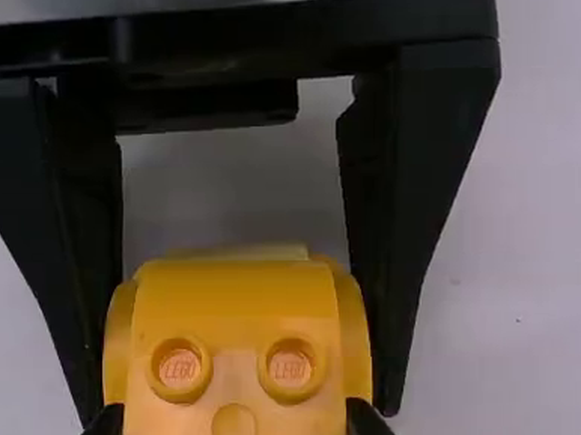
Behind the spot at (17, 118), at a greater camera distance, sits the spot at (304, 202), by 0.080 meters.
The spot at (455, 137) is at a depth of 0.104 meters.
Of the spot at (47, 337) and the spot at (270, 200), the one sitting further away is the spot at (270, 200).
The z-distance from the camera to the spot at (500, 146) is 0.188 meters.
The spot at (179, 237) sits 0.168 meters from the camera.
